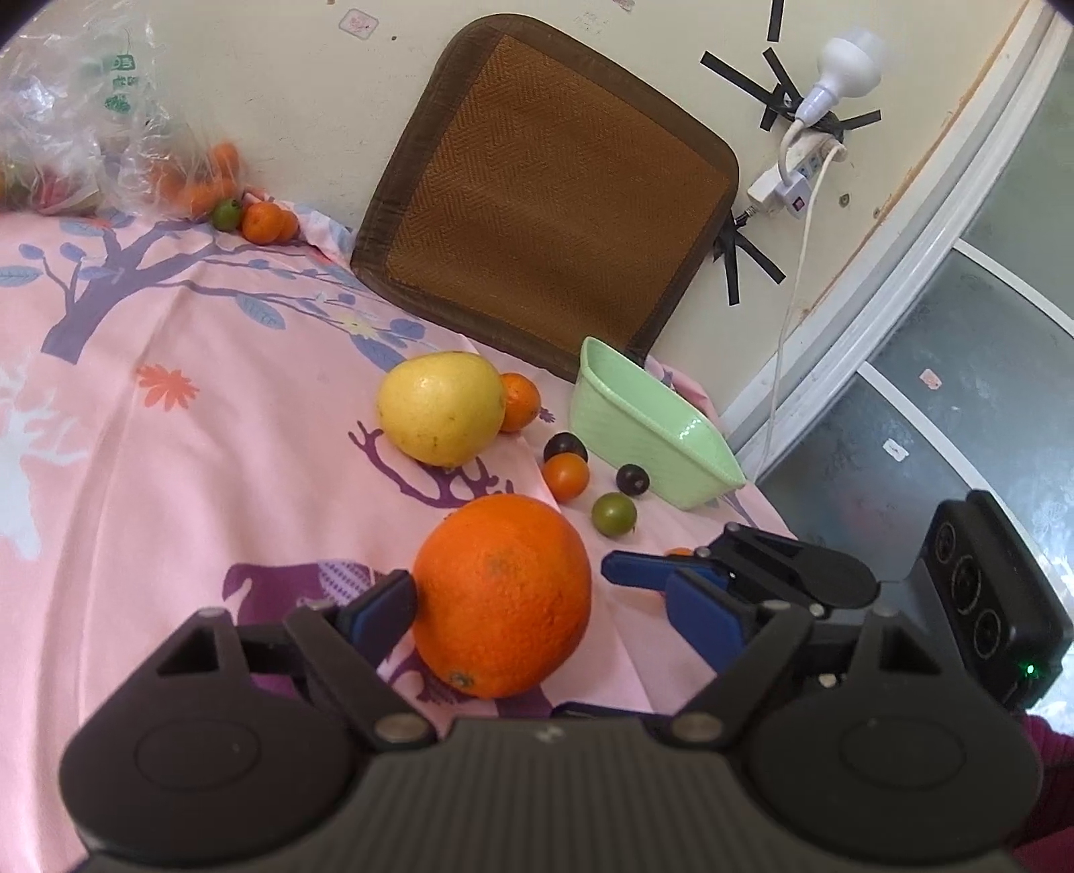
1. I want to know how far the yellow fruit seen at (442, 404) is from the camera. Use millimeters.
Looks like 226 millimeters.
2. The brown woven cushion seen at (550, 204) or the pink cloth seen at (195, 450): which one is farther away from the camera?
The brown woven cushion.
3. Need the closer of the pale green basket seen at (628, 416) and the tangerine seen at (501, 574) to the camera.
I'd say the tangerine.
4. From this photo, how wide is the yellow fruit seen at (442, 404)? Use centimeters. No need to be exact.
That'd be about 6 centimeters.
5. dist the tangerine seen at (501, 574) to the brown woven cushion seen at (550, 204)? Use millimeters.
I get 456 millimeters.
